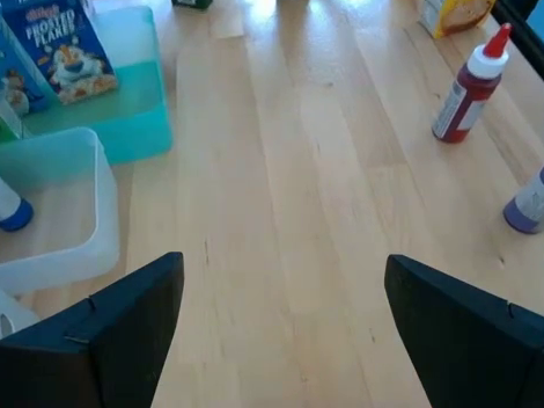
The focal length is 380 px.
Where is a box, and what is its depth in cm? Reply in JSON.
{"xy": [455, 9], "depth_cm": 44.6}
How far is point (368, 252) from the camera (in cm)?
32.9
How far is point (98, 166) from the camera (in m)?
0.327
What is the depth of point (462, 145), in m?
0.382
